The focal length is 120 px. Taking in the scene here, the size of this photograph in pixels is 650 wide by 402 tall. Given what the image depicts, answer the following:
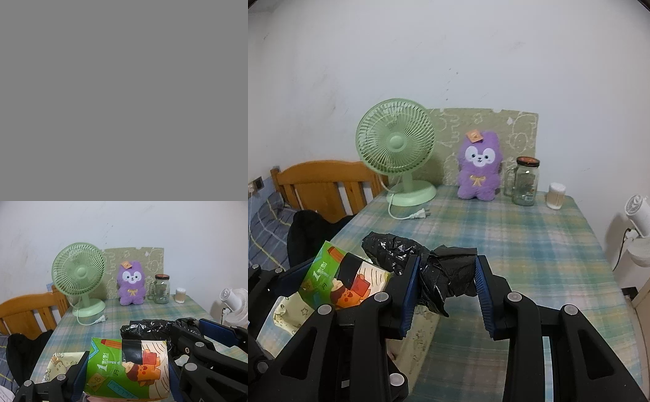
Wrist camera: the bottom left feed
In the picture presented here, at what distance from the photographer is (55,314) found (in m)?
0.697

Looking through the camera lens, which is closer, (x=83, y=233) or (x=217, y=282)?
(x=83, y=233)

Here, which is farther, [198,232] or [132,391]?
[198,232]

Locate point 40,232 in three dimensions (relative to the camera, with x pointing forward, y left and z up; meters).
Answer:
(0.499, 0.461, 0.413)

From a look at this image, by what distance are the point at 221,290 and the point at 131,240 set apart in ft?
2.391

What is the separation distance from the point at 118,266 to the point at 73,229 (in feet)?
1.057

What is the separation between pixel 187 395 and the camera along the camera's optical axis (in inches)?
1.73

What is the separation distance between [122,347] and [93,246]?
0.425m

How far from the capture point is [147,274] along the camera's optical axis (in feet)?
2.161

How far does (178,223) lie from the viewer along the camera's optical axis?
54.2 centimetres

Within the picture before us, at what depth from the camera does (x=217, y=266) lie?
0.643 meters

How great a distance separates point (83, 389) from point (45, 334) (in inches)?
33.05

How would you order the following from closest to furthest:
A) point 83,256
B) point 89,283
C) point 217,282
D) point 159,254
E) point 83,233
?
point 83,256
point 89,283
point 83,233
point 159,254
point 217,282

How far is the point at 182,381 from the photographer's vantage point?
0.052 meters

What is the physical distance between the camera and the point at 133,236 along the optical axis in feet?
1.882

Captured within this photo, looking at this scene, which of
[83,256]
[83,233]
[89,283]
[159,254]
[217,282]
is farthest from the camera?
[217,282]

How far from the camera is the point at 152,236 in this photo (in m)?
0.577

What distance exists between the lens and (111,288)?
26.64 inches

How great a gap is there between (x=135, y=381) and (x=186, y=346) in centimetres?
4.9

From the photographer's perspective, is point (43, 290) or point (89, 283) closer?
point (89, 283)

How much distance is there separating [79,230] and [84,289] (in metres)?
0.343

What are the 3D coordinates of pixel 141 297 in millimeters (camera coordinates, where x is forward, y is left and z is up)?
(597, -84, 23)

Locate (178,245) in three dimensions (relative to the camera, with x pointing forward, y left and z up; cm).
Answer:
(59.6, -29.6, 32.8)
